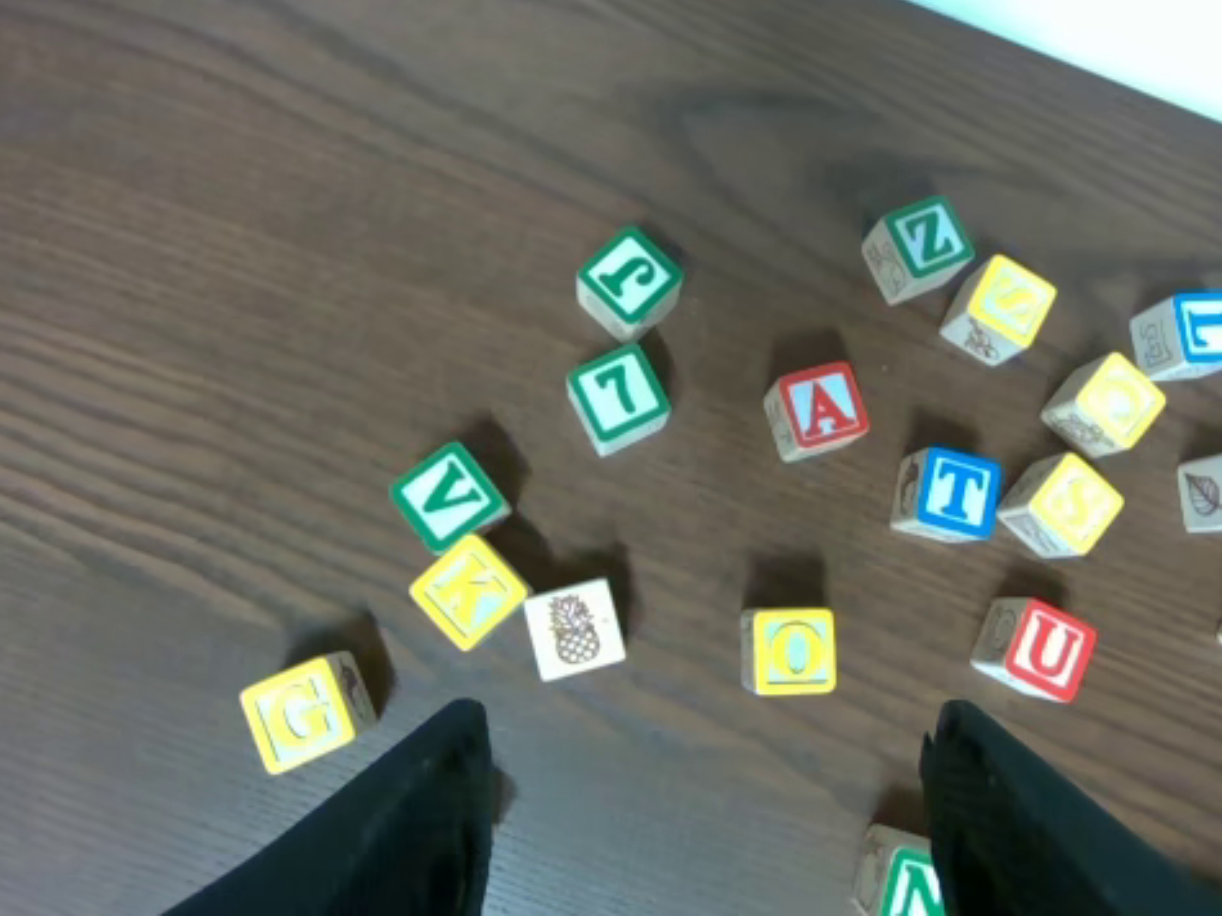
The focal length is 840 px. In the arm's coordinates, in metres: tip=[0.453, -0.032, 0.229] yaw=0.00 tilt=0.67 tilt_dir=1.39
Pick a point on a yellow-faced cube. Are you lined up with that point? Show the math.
Yellow-faced cube: at (1104, 405)
Going straight down, the gripper lands at: (613, 662)
Offset right in the image ≈ 0.192 m
Offset up in the image ≈ 0.101 m
Image right, in the arm's axes = (cos(yaw), sin(yaw)) = (cos(0.00), sin(0.00)) = (1.000, 0.000)
Image up, in the arm's axes = (-sin(yaw), cos(yaw)) = (0.000, 1.000)
Move = offset right * image right + offset up * image up = 0.192 * (1.000, 0.000) + 0.101 * (0.000, 1.000) = (0.192, 0.101) m
Target = tip + move = (0.453, -0.032) + (0.192, 0.101) = (0.645, 0.069) m
Length of the move = sqrt(0.192^2 + 0.101^2) = 0.217 m
Lined up (within 0.02 m)? 0.217 >= 0.02, so no
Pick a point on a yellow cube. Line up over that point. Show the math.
Yellow cube: at (472, 590)
Going straight down, the gripper lands at: (613, 662)
Offset right in the image ≈ -0.050 m
Offset up in the image ≈ 0.024 m
Image right, in the arm's axes = (cos(yaw), sin(yaw)) = (cos(0.00), sin(0.00)) = (1.000, 0.000)
Image up, in the arm's axes = (-sin(yaw), cos(yaw)) = (0.000, 1.000)
Move = offset right * image right + offset up * image up = -0.050 * (1.000, 0.000) + 0.024 * (0.000, 1.000) = (-0.050, 0.024) m
Target = tip + move = (0.453, -0.032) + (-0.050, 0.024) = (0.403, -0.008) m
Length of the move = sqrt((-0.050)^2 + 0.024^2) = 0.055 m
Lined up before the move (within 0.02 m)? 0.055 >= 0.02, so no
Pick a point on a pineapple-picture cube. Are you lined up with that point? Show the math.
Pineapple-picture cube: at (569, 616)
Going straight down, the gripper lands at: (613, 662)
Offset right in the image ≈ -0.016 m
Offset up in the image ≈ 0.016 m
Image right, in the arm's axes = (cos(yaw), sin(yaw)) = (cos(0.00), sin(0.00)) = (1.000, 0.000)
Image up, in the arm's axes = (-sin(yaw), cos(yaw)) = (0.000, 1.000)
Move = offset right * image right + offset up * image up = -0.016 * (1.000, 0.000) + 0.016 * (0.000, 1.000) = (-0.016, 0.016) m
Target = tip + move = (0.453, -0.032) + (-0.016, 0.016) = (0.437, -0.016) m
Length of the move = sqrt((-0.016)^2 + 0.016^2) = 0.023 m
Lined up (within 0.02 m)? 0.023 >= 0.02, so no
